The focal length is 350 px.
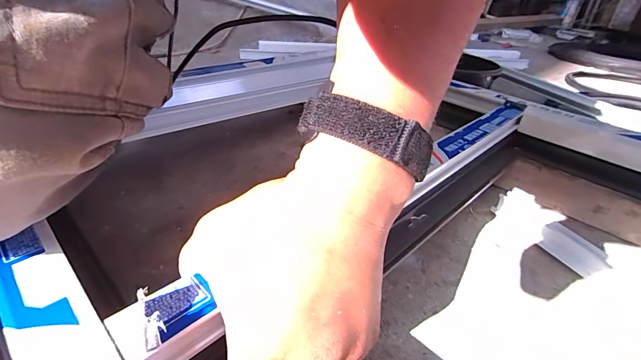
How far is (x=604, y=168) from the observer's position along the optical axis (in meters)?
0.409

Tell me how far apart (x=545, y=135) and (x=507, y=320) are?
26.3 centimetres

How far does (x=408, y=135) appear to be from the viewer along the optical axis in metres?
0.159

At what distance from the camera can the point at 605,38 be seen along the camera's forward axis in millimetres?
2183

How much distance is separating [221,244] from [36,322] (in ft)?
0.277

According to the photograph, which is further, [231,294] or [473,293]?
[473,293]

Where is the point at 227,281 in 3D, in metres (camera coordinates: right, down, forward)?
(-0.046, 0.050, 0.168)

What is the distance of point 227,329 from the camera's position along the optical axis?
0.157 m

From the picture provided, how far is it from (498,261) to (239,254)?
0.443m

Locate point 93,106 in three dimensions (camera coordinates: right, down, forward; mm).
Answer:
(-104, -34, 154)

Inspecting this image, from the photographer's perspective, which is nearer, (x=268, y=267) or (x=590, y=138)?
(x=268, y=267)

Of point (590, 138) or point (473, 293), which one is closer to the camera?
point (590, 138)

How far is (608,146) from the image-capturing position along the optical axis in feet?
1.299

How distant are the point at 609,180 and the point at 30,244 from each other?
0.532 metres

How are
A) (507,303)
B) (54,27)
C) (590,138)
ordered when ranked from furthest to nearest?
1. (507,303)
2. (590,138)
3. (54,27)

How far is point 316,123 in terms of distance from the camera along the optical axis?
0.570 ft

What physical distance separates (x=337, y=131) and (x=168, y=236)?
254 mm

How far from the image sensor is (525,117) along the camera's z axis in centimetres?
45.2

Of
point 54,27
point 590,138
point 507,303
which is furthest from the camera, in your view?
point 507,303

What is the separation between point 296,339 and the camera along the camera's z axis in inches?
5.71

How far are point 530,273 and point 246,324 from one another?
298 mm

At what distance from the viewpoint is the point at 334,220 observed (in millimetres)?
164

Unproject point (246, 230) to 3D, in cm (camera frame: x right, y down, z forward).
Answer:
(-3.8, 2.5, 17.5)
